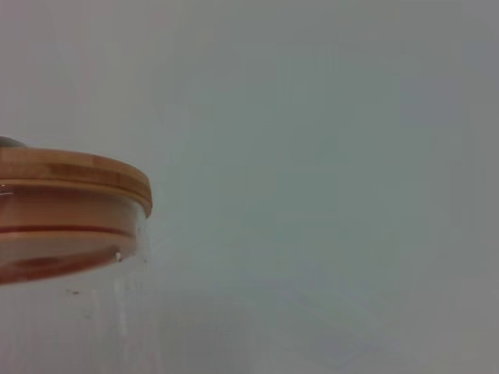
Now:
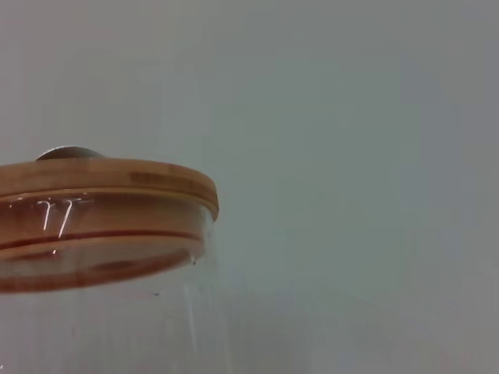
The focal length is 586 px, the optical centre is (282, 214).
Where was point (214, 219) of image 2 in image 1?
[146, 215]
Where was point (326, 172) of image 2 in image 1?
[267, 169]
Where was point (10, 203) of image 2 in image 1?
out of view
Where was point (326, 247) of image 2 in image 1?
[267, 244]
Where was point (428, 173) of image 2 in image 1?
[368, 171]
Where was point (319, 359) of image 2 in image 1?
[259, 357]
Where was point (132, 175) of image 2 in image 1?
[54, 167]
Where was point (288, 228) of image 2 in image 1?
[229, 225]
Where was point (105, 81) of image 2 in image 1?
[39, 73]
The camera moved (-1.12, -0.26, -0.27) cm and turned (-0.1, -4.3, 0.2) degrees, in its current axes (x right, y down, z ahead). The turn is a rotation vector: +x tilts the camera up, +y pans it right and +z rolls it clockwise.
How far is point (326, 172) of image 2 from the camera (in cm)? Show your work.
Same point in image 1: (267, 169)
Lens distortion: small
Without the rotation = (267, 169) rotated by (0.1, 4.3, -0.2) degrees = (311, 168)
Parallax in x = 311 − 326 = -15 px
Pixels from centre = 311 − 282 = 29 px
Depth = (focal length × move right − pixels from centre × move ahead) / parallax = (586 × (-1.12) − 29 × (-0.27)) / (-15) = (-656.32 − (-7.83)) / (-15) = -648.49 / (-15) = 43.2 cm
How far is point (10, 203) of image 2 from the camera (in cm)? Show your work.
Same point in image 1: out of view, so can't triangulate
Estimated depth ≈ 23.5 cm
